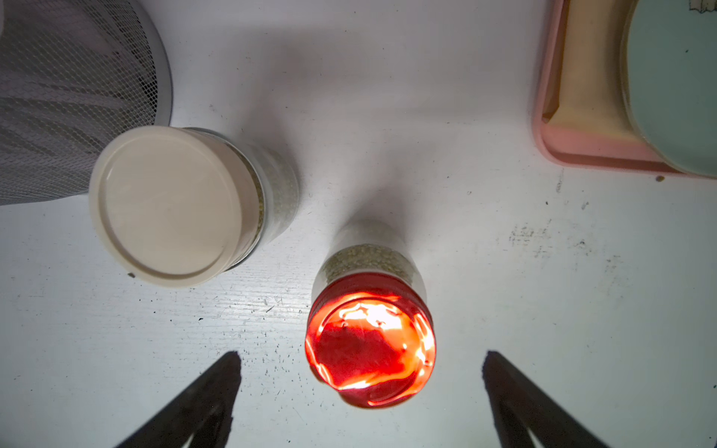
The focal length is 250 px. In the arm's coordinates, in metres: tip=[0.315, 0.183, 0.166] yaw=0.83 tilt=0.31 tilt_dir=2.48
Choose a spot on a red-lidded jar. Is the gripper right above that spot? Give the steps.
Red-lidded jar: at (371, 341)
Going straight down, the gripper lands at: (362, 334)
Offset right in the image ≈ 0.004 m
Offset up in the image ≈ -0.003 m
Image right, in the arm's axes = (cos(yaw), sin(yaw)) = (cos(0.83), sin(0.83)) = (0.675, 0.738)
Image up, in the arm's axes = (-sin(yaw), cos(yaw)) = (-0.738, 0.675)
Move = offset right × image right + offset up × image up = 0.004 × (0.675, 0.738) + (-0.003) × (-0.738, 0.675) = (0.005, 0.001) m
New position = tip + move = (0.315, 0.183) + (0.005, 0.001) = (0.320, 0.184) m
Length of the move = √(0.005² + 0.001²) = 0.005 m
Lined up (within 0.02 m)? 0.005 < 0.02, so yes
